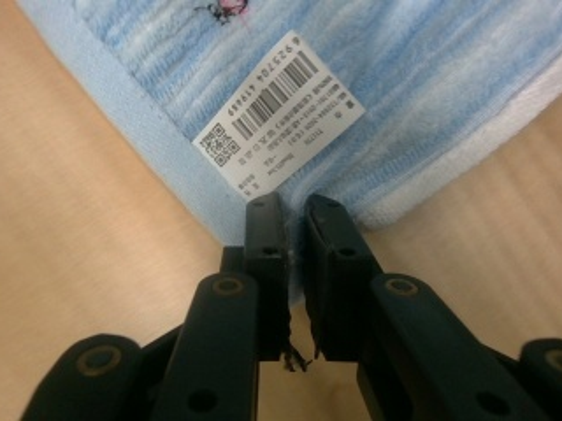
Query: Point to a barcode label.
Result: <278, 120>
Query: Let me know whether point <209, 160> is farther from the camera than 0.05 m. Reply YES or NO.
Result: YES
